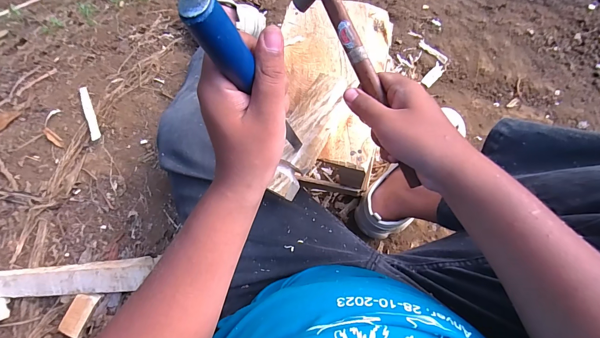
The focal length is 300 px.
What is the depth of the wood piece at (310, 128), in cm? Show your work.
Edge pixels: (342, 78), (270, 190)
Actual size ≈ 17.2 cm
Size in the image = sqrt((342 - 270)^2 + (190 - 78)^2) = 133 px
Distance from the camera = focal length * actual size / size in the image = 300 * 17.2 / 133 = 38.8 cm
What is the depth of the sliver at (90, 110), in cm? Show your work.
Edge pixels: (82, 87), (96, 140)
Actual size ≈ 13.3 cm
Size in the image = sqrt((96 - 82)^2 + (140 - 87)^2) = 55 px
Distance from the camera = focal length * actual size / size in the image = 300 * 13.3 / 55 = 72.5 cm
